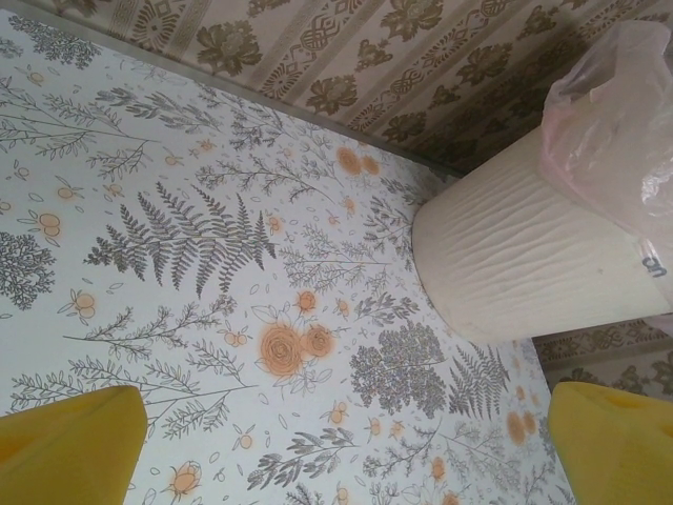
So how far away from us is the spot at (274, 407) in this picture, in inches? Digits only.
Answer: 12.8
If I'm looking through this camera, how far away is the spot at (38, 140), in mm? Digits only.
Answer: 286
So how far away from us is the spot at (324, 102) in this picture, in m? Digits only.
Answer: 0.524
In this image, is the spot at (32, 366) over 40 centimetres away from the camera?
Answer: No.
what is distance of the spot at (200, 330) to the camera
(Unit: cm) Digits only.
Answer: 31.1
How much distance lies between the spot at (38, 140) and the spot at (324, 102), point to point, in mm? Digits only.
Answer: 326
